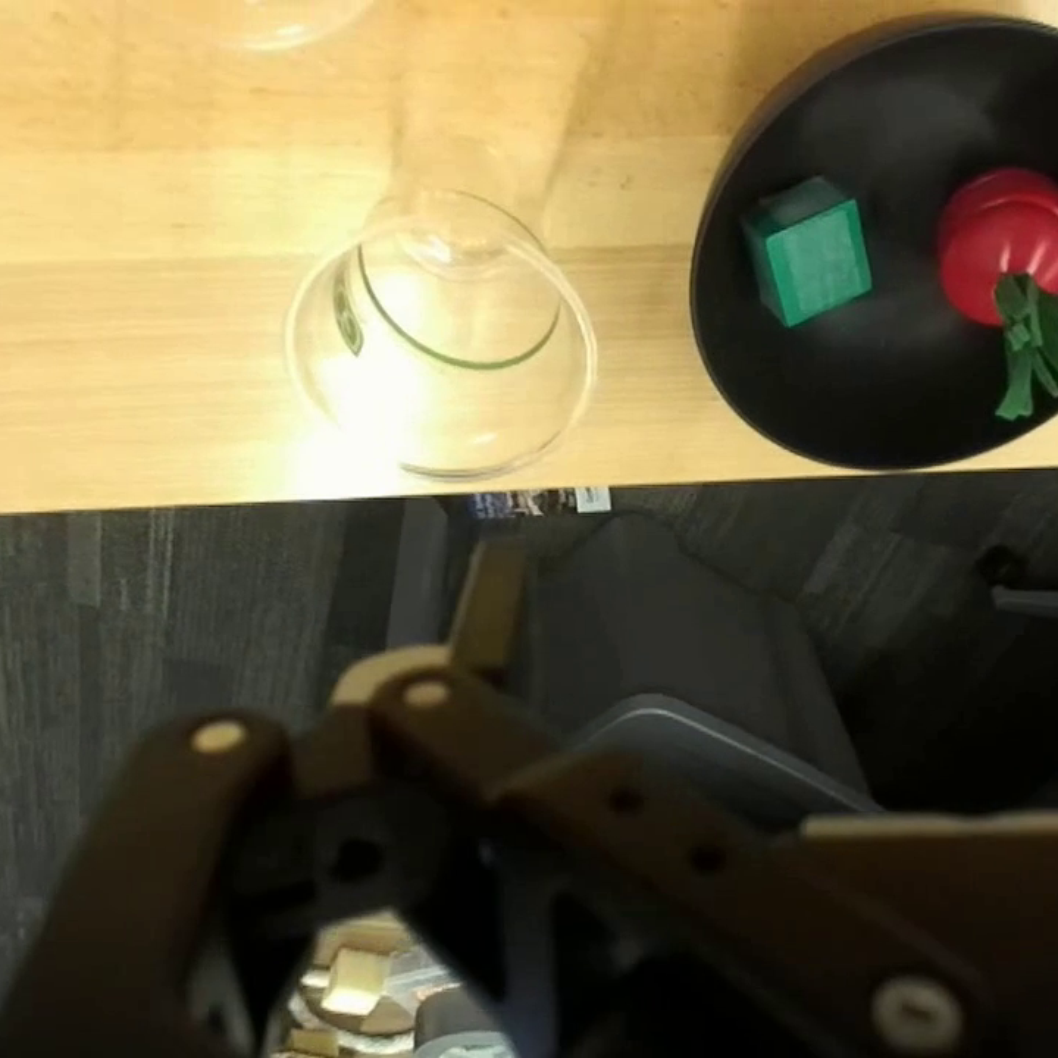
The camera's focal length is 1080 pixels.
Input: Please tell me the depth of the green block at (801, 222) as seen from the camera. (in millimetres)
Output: 394
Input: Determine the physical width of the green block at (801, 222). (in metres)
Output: 0.042
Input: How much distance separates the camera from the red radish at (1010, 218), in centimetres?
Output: 38.7
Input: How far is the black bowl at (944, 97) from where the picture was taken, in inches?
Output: 15.6
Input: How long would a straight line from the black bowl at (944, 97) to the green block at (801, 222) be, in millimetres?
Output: 71
